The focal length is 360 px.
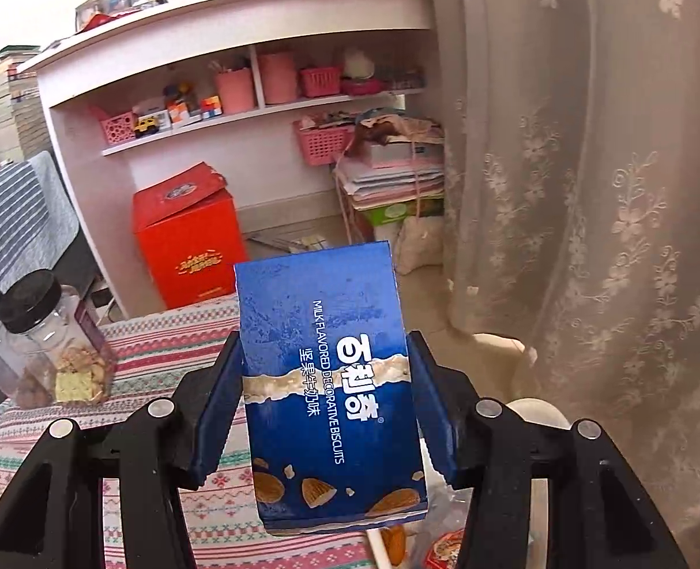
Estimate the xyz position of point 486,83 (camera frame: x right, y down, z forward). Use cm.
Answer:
(21.7, -30.4, 45.7)

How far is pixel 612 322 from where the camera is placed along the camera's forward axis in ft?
1.201

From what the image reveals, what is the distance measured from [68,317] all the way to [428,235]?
0.764m

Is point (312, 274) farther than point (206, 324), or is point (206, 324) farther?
point (206, 324)

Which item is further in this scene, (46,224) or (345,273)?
(46,224)

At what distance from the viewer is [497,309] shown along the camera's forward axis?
26.38 inches

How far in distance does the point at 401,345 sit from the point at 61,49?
0.760 metres

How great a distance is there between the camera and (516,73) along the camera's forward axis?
0.415m

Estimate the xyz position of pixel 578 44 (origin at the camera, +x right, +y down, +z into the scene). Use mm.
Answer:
(313, -305, 316)

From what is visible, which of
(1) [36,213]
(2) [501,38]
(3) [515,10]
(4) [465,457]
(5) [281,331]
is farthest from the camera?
(1) [36,213]

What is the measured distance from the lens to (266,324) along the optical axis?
11.5cm

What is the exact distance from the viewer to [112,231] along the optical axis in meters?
0.805

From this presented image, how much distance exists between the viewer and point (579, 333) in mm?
403

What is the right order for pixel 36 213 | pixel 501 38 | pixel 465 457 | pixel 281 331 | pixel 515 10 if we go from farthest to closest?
pixel 36 213 → pixel 501 38 → pixel 515 10 → pixel 281 331 → pixel 465 457

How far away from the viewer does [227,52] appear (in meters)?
0.775

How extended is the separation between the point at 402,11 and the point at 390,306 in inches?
29.13

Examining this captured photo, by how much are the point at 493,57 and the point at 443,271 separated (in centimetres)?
56.2

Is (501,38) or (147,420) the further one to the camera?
(501,38)

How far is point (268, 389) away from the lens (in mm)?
108

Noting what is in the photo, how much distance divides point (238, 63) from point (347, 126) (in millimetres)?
362

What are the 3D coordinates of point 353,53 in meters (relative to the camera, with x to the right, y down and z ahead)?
(0.016, -0.604, 0.798)

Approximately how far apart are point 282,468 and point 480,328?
685 millimetres

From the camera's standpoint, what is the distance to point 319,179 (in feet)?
3.908
